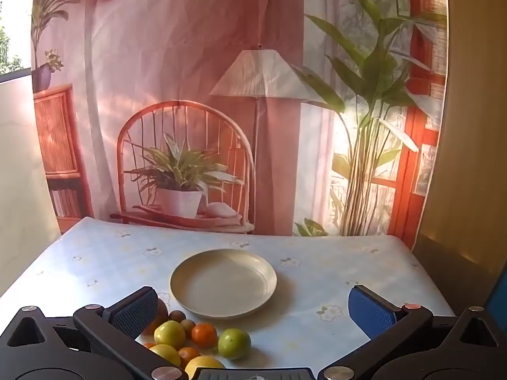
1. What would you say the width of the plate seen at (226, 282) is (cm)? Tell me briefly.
About 20.1 cm.
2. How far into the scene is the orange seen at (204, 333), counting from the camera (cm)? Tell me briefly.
Somewhere near 41.8 cm.
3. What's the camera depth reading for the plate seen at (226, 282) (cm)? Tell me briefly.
Approximately 57.2 cm.
